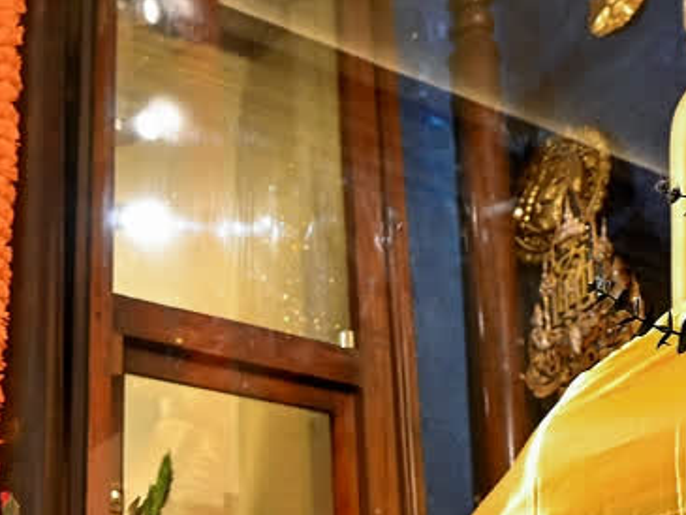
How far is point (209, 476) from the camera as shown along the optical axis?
330cm

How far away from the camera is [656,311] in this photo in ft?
10.1

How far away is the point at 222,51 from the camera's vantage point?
12.3 ft

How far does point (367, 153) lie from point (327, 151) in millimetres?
88

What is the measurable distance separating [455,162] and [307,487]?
77cm

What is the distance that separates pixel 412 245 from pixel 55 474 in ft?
2.94

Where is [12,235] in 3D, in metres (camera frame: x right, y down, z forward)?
(-0.68, -0.05, 3.41)

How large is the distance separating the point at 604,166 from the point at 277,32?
32.8 inches

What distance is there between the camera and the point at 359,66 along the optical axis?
3.64 meters

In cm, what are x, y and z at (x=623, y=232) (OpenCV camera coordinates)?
(53, -5, 322)

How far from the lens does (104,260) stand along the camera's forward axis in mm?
3426

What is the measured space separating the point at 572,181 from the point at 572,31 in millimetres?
358

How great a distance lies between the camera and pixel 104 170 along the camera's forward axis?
355 cm

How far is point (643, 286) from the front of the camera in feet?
10.3

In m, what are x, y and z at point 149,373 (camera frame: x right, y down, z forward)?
(-0.39, 0.23, 3.34)

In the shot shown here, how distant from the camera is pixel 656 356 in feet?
8.92

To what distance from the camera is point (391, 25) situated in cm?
366

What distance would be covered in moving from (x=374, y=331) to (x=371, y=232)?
235 mm
